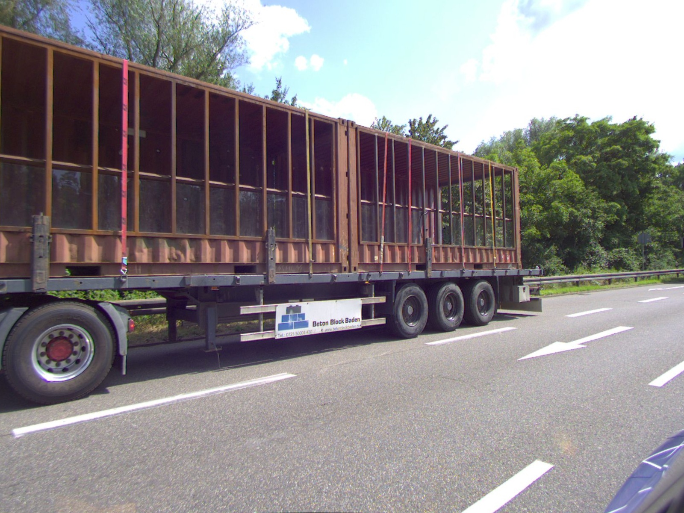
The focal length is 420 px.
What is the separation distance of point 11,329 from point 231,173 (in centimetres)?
508

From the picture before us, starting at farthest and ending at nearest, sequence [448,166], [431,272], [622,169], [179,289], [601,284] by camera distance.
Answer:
[622,169], [601,284], [448,166], [431,272], [179,289]

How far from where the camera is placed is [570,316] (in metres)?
11.5

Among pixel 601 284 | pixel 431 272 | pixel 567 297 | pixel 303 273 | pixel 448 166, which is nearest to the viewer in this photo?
pixel 303 273

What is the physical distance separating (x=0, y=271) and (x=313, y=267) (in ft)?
13.3

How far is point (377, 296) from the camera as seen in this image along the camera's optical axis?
776cm

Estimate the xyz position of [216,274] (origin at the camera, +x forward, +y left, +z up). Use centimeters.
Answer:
(595, 179, -25)

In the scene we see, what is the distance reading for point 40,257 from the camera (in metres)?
4.35

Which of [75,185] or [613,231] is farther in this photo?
[613,231]

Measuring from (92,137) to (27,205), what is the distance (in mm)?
1471

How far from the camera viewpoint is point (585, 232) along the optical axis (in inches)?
1249

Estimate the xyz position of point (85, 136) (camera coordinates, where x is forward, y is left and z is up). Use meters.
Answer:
(6.77, 4.27, 1.92)

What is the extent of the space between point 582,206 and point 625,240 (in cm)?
856

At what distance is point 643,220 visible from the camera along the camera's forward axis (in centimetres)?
4152

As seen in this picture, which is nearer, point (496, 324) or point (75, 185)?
point (75, 185)

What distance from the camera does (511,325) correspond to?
9968mm

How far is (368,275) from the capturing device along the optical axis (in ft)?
24.8

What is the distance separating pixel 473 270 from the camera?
9734mm

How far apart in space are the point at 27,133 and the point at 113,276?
3.32 m

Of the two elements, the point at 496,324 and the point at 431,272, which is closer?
the point at 431,272

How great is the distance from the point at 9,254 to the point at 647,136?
46.2 m

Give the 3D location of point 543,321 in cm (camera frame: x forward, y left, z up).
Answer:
(1050, -480, -150)

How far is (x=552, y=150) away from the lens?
38638 millimetres
